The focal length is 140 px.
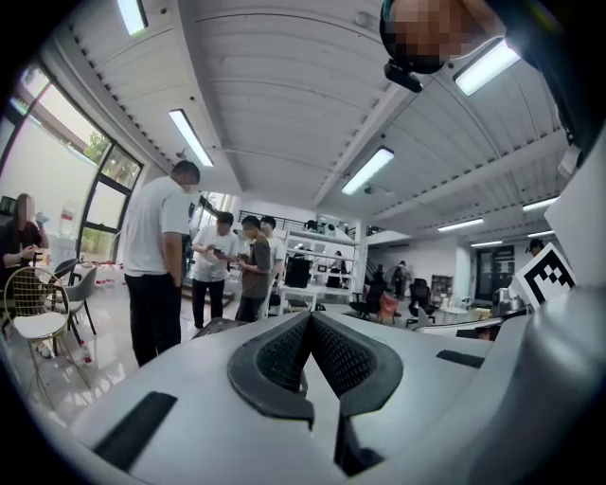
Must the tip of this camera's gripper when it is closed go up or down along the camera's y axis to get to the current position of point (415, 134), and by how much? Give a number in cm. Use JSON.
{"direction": "up", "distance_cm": 139.0}

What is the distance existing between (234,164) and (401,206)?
3718 millimetres

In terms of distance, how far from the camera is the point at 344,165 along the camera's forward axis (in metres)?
1.99

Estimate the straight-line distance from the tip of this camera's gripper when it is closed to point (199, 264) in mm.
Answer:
1870

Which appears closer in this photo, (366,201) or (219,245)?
(219,245)

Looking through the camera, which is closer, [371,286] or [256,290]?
[256,290]

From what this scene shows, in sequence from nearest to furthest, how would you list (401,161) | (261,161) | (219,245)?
(219,245) < (401,161) < (261,161)

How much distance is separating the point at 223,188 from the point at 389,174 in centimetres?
380.6

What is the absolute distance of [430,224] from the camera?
3.47 m

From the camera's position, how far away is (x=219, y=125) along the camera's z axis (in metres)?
1.47

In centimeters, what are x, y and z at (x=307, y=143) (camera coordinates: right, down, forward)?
(0.1, -145.4, 187.3)

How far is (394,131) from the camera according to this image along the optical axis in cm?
134.1

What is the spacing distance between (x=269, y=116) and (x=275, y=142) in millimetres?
463

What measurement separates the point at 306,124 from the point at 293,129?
203mm

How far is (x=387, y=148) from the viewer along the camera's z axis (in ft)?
4.36

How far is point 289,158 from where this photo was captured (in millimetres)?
2250

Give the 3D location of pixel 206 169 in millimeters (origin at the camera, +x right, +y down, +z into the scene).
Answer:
(-2268, -1655, 2659)

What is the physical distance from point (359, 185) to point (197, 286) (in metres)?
2.68

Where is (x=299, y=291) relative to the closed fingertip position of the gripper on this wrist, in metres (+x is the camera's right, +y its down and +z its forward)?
(-0.122, 0.699, 2.012)

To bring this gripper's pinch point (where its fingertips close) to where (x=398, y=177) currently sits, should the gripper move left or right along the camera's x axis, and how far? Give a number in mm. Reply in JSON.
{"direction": "right", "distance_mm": 1608}

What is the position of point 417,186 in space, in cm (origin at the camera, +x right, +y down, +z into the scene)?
(209.6, -107.0, 225.0)

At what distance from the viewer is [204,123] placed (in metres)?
1.48

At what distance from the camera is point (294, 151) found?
2066mm

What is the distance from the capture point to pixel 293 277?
2.23 meters

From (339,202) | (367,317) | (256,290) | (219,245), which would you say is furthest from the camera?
(339,202)

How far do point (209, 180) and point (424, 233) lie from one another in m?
6.62

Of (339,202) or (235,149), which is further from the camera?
(339,202)
